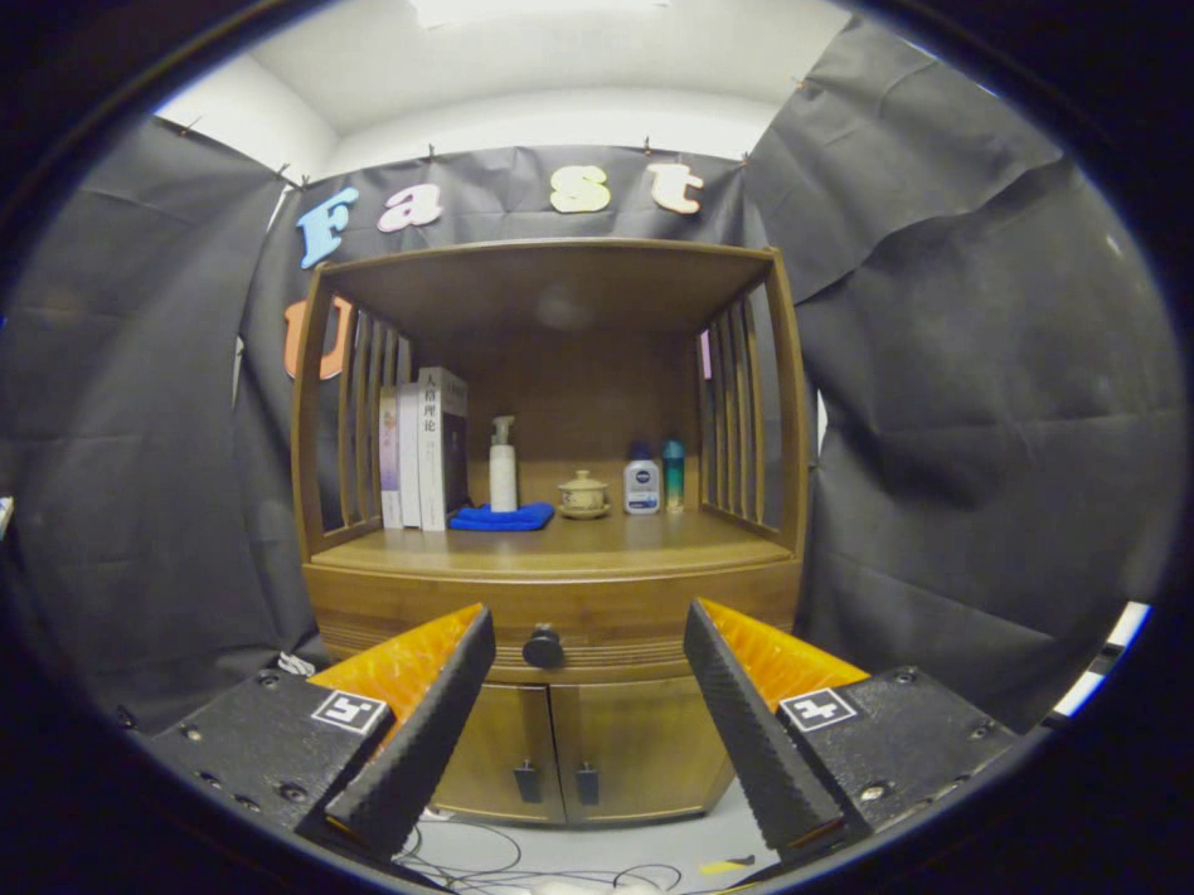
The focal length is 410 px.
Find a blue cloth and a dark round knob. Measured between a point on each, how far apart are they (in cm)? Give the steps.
Blue cloth: pixel (472, 519), depth ≈ 56.3 cm
Dark round knob: pixel (545, 653), depth ≈ 30.7 cm
Offset across the image ≈ 15.9 cm
Depth offset = 56.3 - 30.7 = 25.6 cm
Total distance = √(offset across the image² + depth offset²) = √(15.9² + 25.6²) = 30.1 cm
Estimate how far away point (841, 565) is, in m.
0.835
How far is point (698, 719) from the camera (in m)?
0.340
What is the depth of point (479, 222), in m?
1.055
